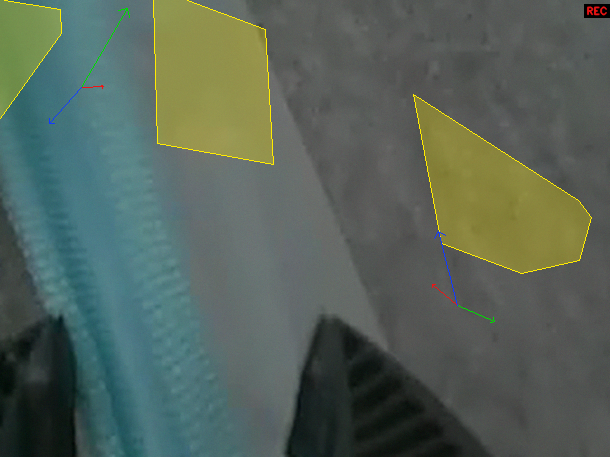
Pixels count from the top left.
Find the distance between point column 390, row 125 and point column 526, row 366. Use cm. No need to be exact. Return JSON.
{"answer_cm": 7}
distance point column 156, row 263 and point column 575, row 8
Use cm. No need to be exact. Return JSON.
{"answer_cm": 21}
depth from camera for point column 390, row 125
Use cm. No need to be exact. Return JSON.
{"answer_cm": 27}
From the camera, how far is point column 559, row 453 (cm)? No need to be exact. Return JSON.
{"answer_cm": 27}
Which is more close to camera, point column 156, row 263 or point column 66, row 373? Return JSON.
{"answer": "point column 66, row 373"}
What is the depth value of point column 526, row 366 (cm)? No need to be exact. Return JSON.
{"answer_cm": 28}
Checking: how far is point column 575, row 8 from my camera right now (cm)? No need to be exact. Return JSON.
{"answer_cm": 32}
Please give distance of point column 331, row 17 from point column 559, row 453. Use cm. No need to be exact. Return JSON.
{"answer_cm": 12}
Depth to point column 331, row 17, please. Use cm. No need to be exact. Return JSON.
{"answer_cm": 27}
